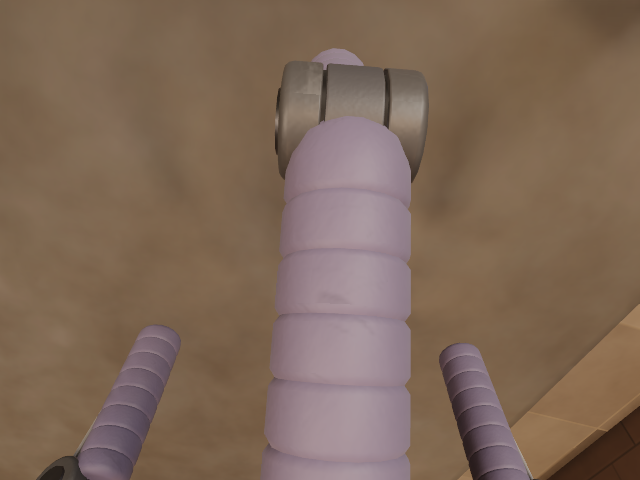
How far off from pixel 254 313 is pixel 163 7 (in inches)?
5.10

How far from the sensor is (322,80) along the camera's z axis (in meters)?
0.046

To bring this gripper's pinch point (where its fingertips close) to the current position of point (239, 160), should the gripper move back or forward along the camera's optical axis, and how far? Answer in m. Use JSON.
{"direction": "forward", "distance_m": 0.031}

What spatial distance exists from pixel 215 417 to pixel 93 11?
21.1 cm

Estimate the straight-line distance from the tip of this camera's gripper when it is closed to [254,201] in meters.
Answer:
0.055

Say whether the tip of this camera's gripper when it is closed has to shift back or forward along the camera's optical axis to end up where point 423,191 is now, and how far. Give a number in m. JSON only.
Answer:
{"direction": "forward", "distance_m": 0.037}

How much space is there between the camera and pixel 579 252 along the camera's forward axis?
184 mm

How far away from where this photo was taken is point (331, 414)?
1.41 inches

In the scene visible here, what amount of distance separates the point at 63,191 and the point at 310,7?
116 mm

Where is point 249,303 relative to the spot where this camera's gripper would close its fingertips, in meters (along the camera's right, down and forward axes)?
(-0.032, 0.018, 0.071)

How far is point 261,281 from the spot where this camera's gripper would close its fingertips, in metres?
0.069

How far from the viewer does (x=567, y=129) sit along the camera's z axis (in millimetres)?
154

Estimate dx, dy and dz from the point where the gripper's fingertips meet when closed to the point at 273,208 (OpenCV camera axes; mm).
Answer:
(-18, -24, 42)

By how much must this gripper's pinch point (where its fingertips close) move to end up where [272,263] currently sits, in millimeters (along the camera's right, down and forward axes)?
(-20, -1, 58)

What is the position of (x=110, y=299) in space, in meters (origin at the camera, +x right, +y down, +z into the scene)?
(-0.097, 0.028, 0.201)

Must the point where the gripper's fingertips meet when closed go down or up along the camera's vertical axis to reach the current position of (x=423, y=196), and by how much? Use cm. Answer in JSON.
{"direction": "up", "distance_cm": 2.8}

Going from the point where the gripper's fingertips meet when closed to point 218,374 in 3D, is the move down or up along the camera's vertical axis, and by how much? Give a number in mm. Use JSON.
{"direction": "down", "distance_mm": 60}

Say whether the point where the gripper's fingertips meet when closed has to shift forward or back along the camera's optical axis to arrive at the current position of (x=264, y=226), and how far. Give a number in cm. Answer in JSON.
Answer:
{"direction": "forward", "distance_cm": 4.7}

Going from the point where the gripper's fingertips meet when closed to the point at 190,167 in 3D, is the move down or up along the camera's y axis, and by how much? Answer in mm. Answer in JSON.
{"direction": "up", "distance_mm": 39}

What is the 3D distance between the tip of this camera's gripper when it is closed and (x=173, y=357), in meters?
0.053
